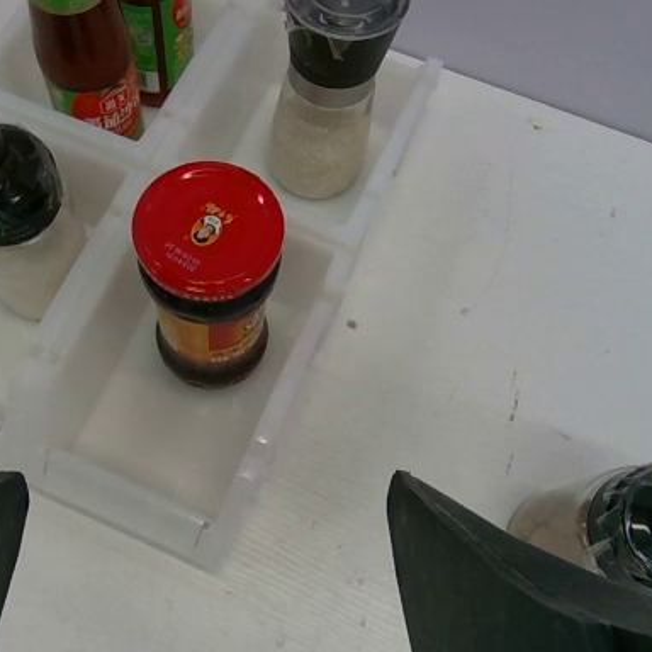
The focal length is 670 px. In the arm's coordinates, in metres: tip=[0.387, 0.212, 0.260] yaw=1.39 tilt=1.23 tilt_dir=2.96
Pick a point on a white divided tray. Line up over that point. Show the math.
White divided tray: at (68, 399)
Going straight down, the gripper lands at: (223, 589)
Gap right in the picture ≈ -0.087 m
Gap up in the picture ≈ 0.099 m
Picture right, in the arm's axes = (cos(yaw), sin(yaw)) = (cos(1.39), sin(1.39)) = (0.180, 0.984)
Picture up, in the arm's axes = (-sin(yaw), cos(yaw)) = (-0.984, 0.180)
Move = gap right * picture right + gap up * picture up = -0.087 * (0.180, 0.984) + 0.099 * (-0.984, 0.180) = (-0.113, -0.068) m
New position = tip + move = (0.387, 0.212) + (-0.113, -0.068) = (0.274, 0.144) m
Length of the move = sqrt((-0.113)^2 + (-0.068)^2) = 0.132 m
Lined up before the move (within 0.02 m)? 0.132 >= 0.02, so no
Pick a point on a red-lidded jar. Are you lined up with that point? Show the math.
Red-lidded jar: at (207, 228)
Going straight down, the gripper lands at: (223, 589)
Gap right in the picture ≈ -0.006 m
Gap up in the picture ≈ 0.137 m
Picture right, in the arm's axes = (cos(yaw), sin(yaw)) = (cos(1.39), sin(1.39)) = (0.180, 0.984)
Picture up, in the arm's axes = (-sin(yaw), cos(yaw)) = (-0.984, 0.180)
Move = gap right * picture right + gap up * picture up = -0.006 * (0.180, 0.984) + 0.137 * (-0.984, 0.180) = (-0.136, 0.019) m
New position = tip + move = (0.387, 0.212) + (-0.136, 0.019) = (0.251, 0.231) m
Length of the move = sqrt((-0.136)^2 + 0.019^2) = 0.137 m
Lined up (within 0.02 m)? 0.137 >= 0.02, so no
